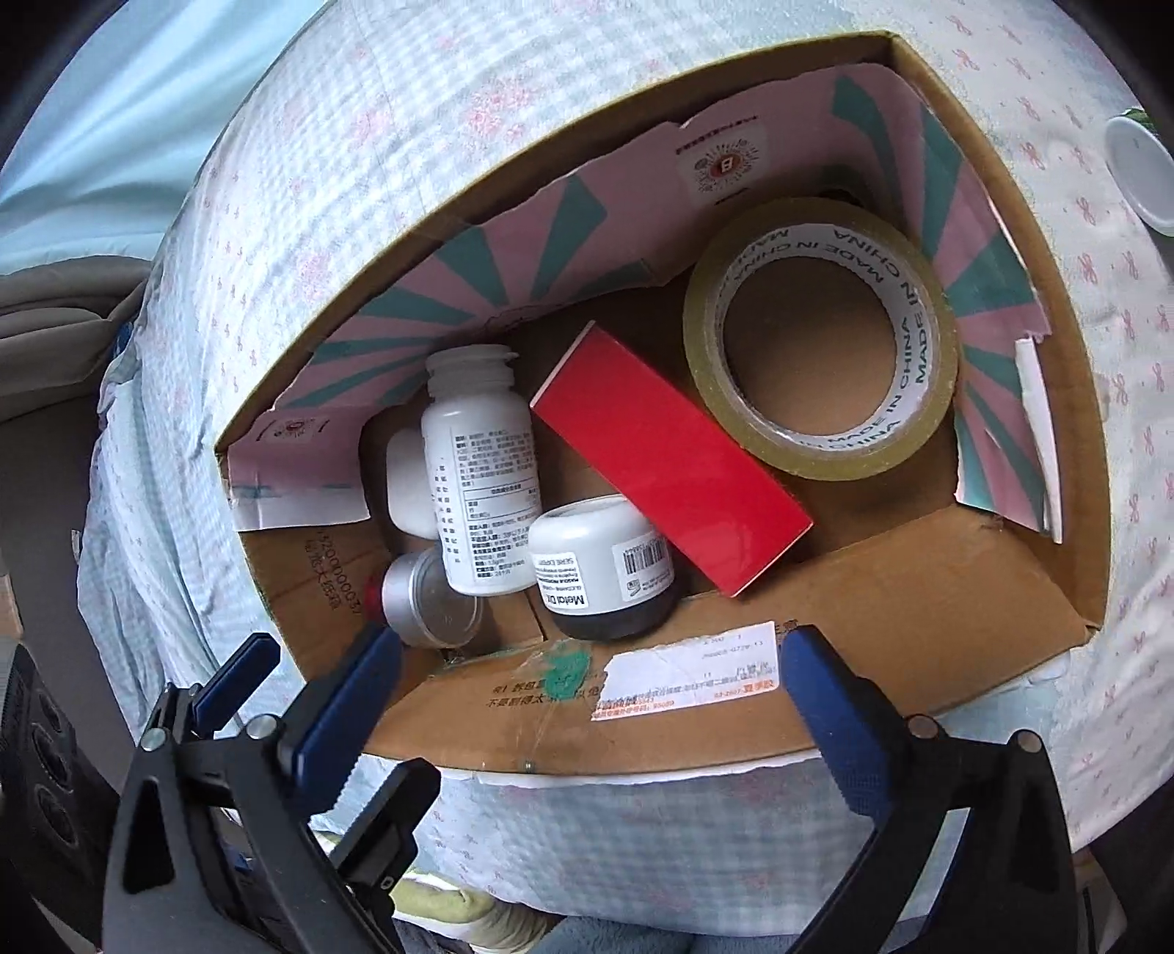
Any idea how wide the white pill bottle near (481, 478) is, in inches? 1.8in
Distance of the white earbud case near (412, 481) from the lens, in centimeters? 21.2cm
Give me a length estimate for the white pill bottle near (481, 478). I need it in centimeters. 10.2cm
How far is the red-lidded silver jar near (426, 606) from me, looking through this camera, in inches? 7.6in
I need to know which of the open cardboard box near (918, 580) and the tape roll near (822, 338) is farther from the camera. The tape roll
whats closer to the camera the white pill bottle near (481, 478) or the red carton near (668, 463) The red carton
